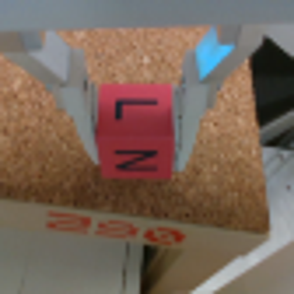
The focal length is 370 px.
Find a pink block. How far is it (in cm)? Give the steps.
Location: (134, 131)
Endpoints: (96, 131), (173, 131)
Span in pixels = 173 − 96 = 77 px
Physical span ≈ 3.9 cm
Depth = focal length × physical span ÷ span in pixels = 370 × 3.9 ÷ 77 = 18.7 cm
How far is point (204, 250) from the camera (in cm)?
23.3
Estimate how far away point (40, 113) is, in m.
0.219
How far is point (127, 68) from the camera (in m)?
0.254
